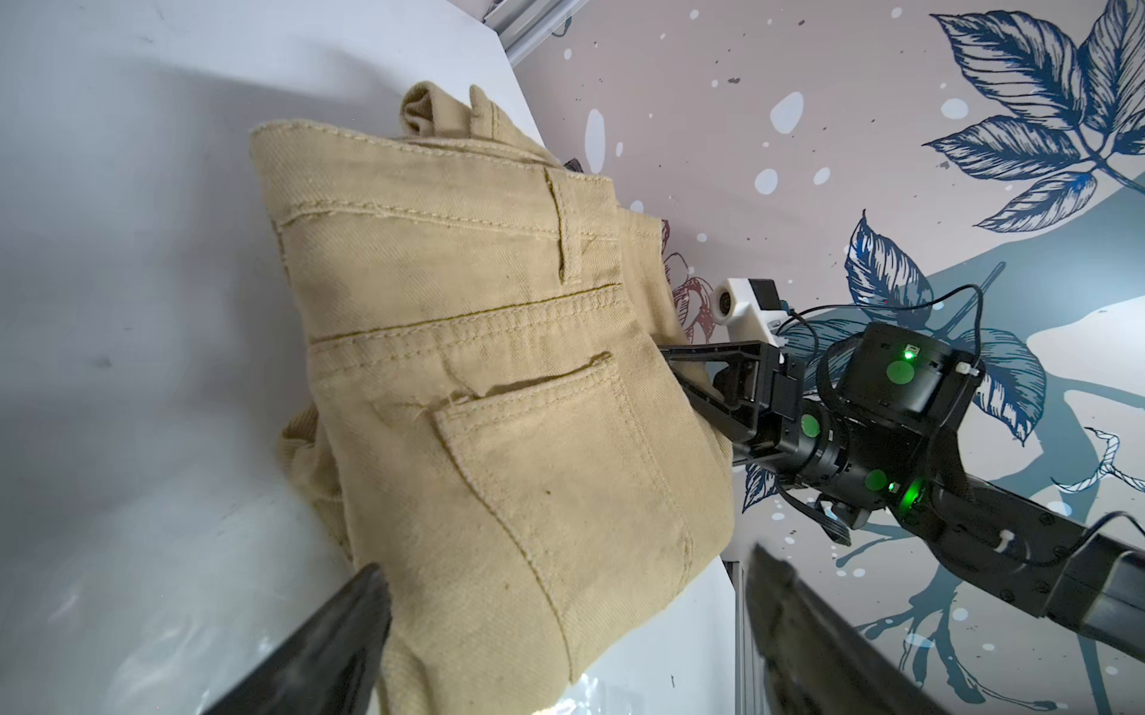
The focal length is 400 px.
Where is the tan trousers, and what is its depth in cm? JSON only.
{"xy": [495, 396], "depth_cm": 15.0}
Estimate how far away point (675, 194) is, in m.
0.468
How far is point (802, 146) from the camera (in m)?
0.409
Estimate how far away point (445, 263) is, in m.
0.148
